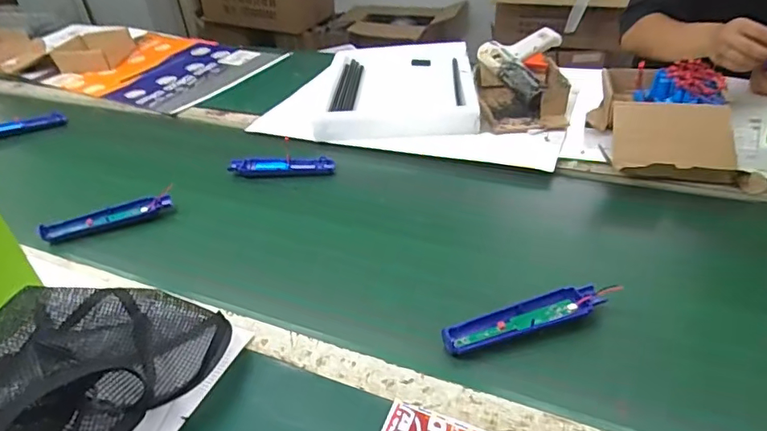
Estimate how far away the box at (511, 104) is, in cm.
90.2
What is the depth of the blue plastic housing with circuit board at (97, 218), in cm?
72.1
